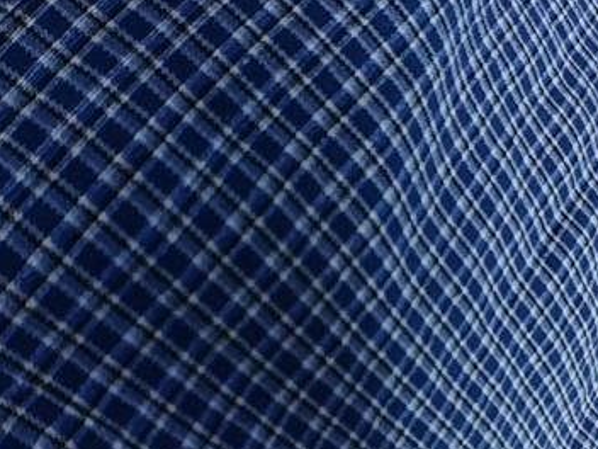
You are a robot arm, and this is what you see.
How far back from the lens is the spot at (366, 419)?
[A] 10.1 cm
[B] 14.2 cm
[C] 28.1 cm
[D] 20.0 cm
[A]
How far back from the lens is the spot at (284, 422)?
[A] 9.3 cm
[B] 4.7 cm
[A]
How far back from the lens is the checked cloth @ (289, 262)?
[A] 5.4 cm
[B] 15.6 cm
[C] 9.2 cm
[C]
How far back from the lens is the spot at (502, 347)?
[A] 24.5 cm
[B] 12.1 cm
[B]
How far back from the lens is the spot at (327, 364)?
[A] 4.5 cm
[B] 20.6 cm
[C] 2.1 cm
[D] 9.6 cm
[D]
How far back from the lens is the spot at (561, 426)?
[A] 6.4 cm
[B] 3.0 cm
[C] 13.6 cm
[C]
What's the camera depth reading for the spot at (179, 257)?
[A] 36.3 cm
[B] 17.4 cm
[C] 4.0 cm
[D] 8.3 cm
[D]
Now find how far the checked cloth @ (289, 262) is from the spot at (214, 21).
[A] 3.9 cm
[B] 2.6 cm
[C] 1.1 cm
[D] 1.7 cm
[A]
